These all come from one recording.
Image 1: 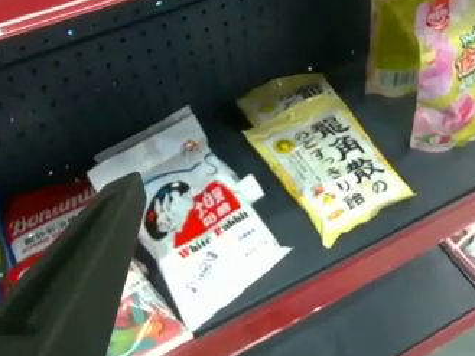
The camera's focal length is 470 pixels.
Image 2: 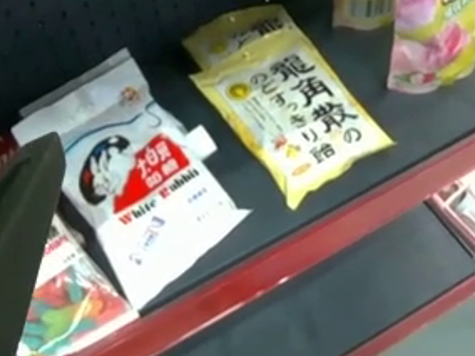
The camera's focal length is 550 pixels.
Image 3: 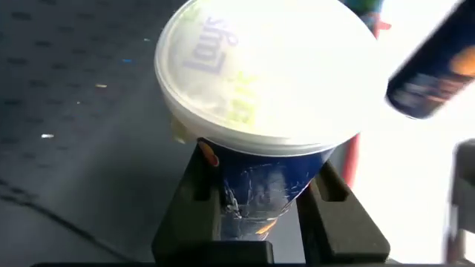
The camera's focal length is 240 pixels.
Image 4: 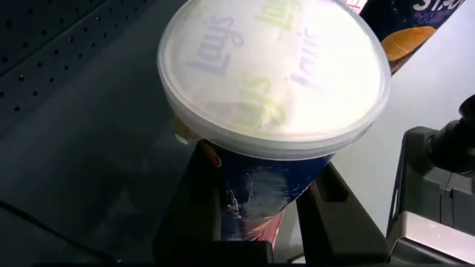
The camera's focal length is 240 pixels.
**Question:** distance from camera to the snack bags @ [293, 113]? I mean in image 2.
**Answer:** approx. 57.6 centimetres

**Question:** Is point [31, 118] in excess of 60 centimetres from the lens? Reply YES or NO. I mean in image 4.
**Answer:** NO

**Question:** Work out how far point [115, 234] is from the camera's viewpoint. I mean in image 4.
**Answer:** approx. 22.5 centimetres

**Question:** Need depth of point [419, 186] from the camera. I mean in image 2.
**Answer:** approx. 58.6 centimetres

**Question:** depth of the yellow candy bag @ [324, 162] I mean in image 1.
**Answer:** approx. 57.9 centimetres

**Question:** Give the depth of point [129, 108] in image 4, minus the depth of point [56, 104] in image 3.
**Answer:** 4.7 centimetres

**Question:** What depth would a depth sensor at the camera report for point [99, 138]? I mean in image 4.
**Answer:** approx. 27.1 centimetres

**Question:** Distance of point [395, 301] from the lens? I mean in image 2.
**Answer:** approx. 89.4 centimetres

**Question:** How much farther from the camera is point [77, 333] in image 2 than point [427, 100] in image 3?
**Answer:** 22.1 centimetres

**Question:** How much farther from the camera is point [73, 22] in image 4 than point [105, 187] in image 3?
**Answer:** 5.1 centimetres

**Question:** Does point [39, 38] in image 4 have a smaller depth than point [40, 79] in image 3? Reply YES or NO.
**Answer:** NO

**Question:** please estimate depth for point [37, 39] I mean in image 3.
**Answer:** approx. 21.2 centimetres

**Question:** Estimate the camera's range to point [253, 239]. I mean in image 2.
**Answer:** approx. 52.9 centimetres

